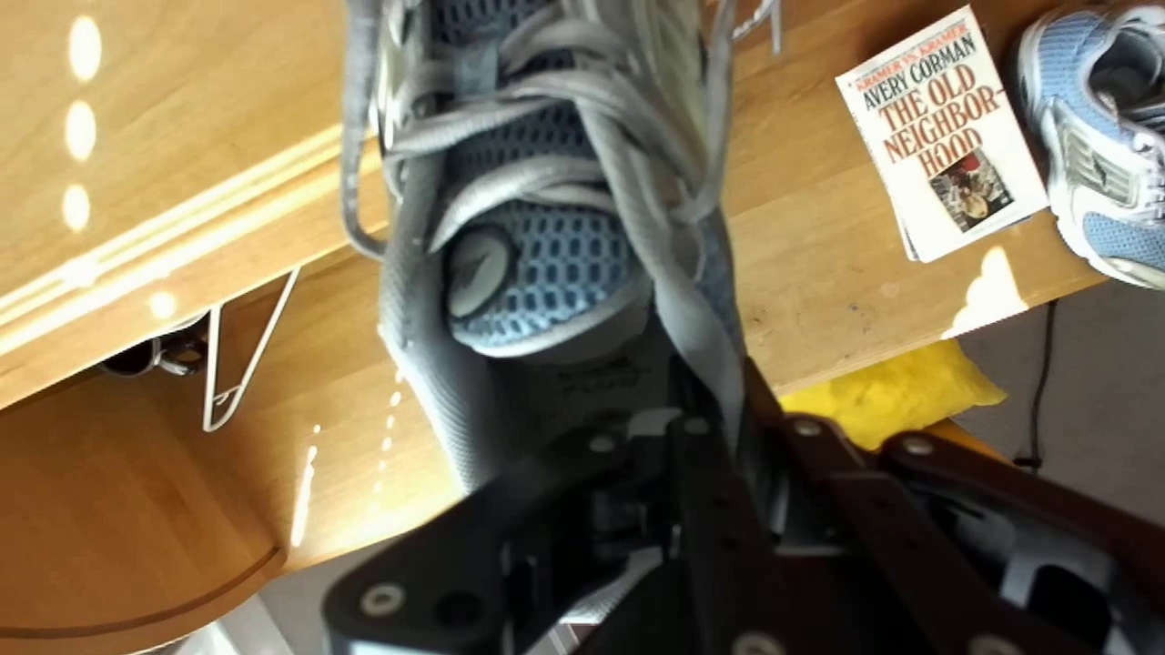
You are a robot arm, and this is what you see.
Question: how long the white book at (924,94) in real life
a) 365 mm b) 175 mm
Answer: b) 175 mm

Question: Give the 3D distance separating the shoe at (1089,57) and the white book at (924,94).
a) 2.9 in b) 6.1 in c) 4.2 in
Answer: c) 4.2 in

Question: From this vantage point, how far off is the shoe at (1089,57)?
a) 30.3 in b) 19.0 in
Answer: b) 19.0 in

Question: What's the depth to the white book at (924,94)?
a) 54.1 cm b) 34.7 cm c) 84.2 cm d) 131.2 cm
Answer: a) 54.1 cm

